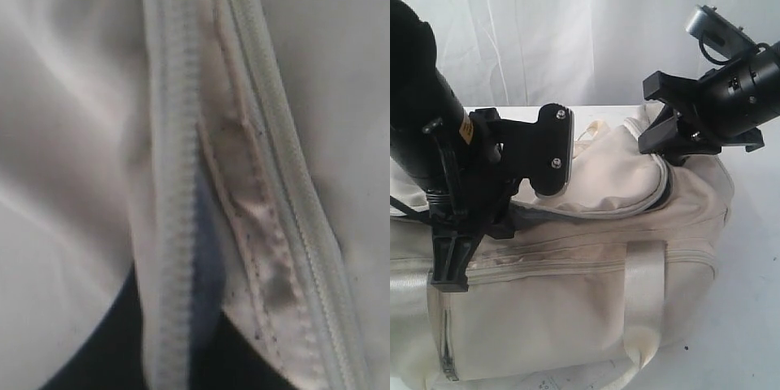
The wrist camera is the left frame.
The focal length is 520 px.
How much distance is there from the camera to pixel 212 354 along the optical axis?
81 millimetres

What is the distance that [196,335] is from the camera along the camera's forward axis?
0.086 m

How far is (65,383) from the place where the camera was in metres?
0.072

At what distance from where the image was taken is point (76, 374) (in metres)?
0.074

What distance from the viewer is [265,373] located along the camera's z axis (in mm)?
77

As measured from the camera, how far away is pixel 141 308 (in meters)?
0.093

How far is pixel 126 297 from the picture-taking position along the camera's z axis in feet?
0.320

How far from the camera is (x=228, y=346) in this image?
83mm
